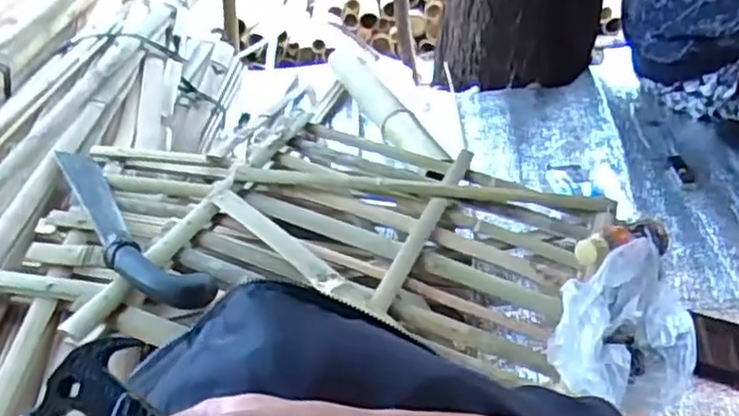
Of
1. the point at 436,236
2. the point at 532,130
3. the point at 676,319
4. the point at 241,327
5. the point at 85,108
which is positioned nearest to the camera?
the point at 241,327

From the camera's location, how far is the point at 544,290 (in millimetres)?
842

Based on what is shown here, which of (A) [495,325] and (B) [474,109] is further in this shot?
(B) [474,109]

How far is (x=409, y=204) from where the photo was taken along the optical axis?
93.0cm

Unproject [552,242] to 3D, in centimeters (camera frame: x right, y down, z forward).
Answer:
(23.6, 4.4, 92.2)

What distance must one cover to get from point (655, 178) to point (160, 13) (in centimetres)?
91.4

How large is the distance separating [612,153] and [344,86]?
48.6 cm

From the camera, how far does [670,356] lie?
2.428 ft

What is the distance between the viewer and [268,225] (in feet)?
2.773

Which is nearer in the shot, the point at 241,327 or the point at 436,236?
the point at 241,327

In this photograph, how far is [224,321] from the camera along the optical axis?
1.534 feet

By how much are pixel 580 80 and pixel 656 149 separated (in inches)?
8.67

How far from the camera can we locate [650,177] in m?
1.057

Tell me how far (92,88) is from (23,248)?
13.98 inches

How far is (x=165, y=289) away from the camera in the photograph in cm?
70.7

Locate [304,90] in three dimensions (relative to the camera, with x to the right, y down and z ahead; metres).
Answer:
(-0.127, -0.228, 1.397)

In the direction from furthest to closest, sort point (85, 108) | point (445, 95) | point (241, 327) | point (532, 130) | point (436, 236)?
1. point (445, 95)
2. point (532, 130)
3. point (85, 108)
4. point (436, 236)
5. point (241, 327)

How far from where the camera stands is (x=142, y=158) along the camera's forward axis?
0.960m

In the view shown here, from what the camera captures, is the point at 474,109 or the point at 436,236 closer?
the point at 436,236

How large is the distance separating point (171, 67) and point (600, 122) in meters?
0.729

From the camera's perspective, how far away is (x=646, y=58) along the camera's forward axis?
121.2 centimetres

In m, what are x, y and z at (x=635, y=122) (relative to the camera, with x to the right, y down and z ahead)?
(0.459, -0.147, 1.234)

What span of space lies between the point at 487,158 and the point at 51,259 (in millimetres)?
642
